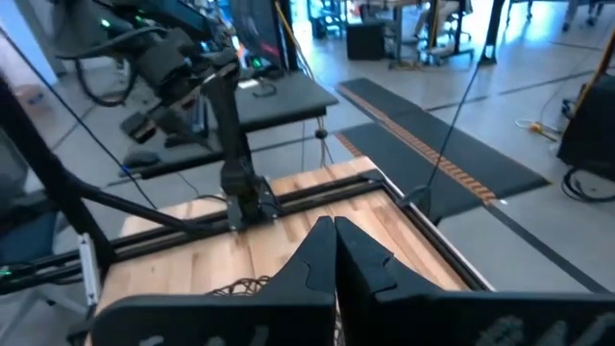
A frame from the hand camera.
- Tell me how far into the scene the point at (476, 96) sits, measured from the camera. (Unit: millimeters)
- Measured from the camera, the point at (476, 96) is 3498 mm away.
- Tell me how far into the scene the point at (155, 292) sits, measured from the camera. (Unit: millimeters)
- Measured from the camera, the point at (155, 292) is 675 mm away.
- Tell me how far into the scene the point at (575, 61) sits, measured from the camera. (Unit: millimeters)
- Measured from the camera, the point at (575, 61) is 3972 mm away.
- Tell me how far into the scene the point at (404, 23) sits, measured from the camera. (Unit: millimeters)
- Measured from the camera, the point at (404, 23) is 5328 mm away.
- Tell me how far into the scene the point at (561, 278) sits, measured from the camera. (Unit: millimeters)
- Measured from the camera, the point at (561, 278) is 1536 mm away.
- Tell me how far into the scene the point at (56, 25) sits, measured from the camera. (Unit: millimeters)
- Measured from the camera, the point at (56, 25) is 343 mm away.
